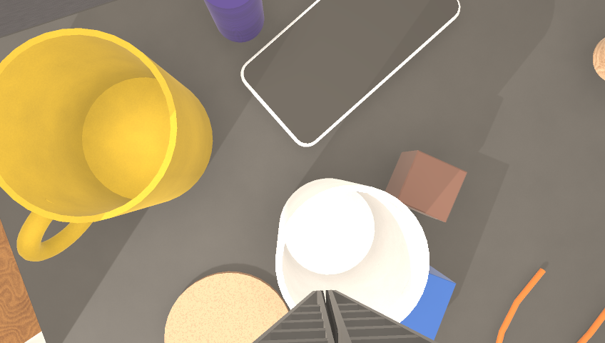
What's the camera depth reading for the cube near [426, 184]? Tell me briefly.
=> Maybe 9.2 inches.
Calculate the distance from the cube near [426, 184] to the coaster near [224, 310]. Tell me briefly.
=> Around 6.2 inches, point to point.
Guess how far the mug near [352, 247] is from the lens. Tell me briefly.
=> Around 10.3 inches.
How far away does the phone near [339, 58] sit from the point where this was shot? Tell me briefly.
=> About 10.1 inches from the camera.
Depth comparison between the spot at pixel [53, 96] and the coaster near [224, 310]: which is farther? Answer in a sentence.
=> The coaster near [224, 310] lies farther out.
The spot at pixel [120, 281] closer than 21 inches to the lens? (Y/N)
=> Y
